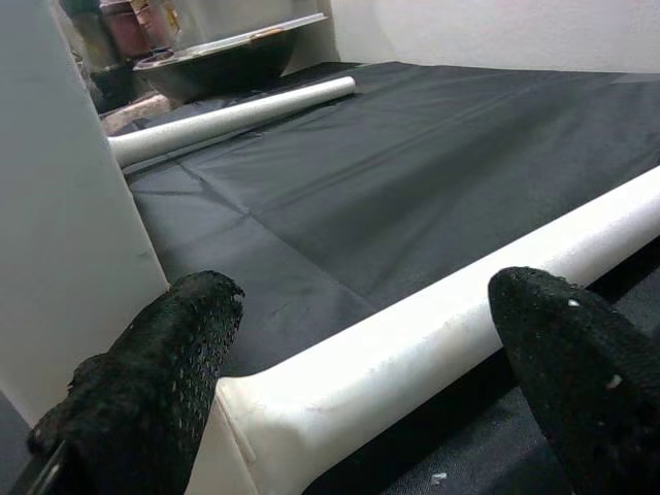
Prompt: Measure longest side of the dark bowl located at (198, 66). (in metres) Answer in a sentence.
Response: The actual length of the dark bowl located at (198, 66) is close to 0.309 metres.

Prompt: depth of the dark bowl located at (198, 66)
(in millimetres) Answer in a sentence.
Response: The distance between the lens and the dark bowl located at (198, 66) is 861 millimetres.

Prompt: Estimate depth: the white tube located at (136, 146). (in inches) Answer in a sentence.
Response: The white tube located at (136, 146) is at a depth of 22.8 inches.

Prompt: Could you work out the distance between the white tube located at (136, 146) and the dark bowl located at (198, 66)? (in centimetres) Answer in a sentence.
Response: Measured point to point, the white tube located at (136, 146) and the dark bowl located at (198, 66) are 36.4 centimetres apart.

